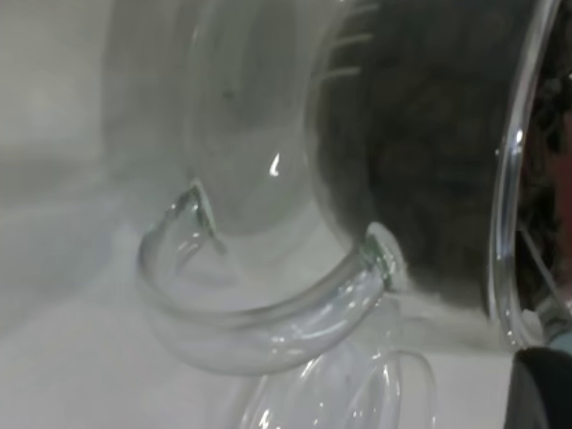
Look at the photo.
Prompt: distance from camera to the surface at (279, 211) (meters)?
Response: 0.218 m, roughly.

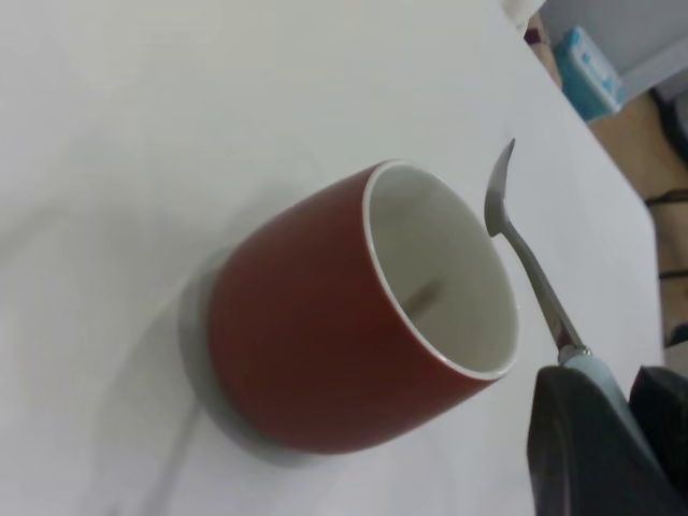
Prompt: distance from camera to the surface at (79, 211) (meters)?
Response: 0.228 m, roughly.

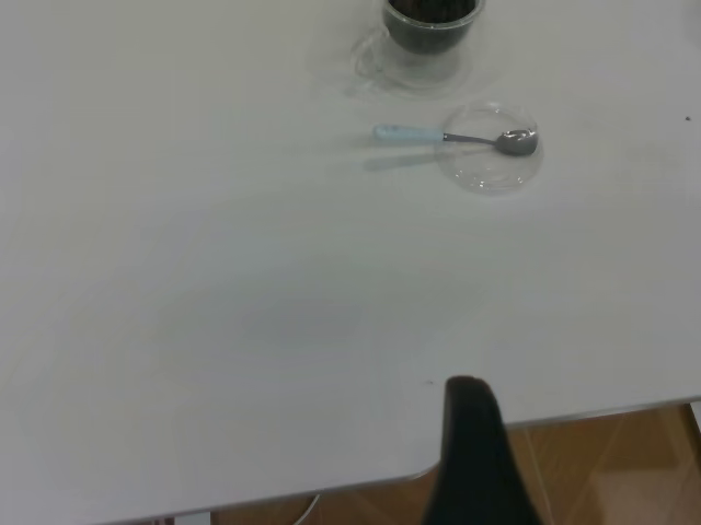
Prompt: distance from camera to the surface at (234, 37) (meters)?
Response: 0.597 m, roughly.

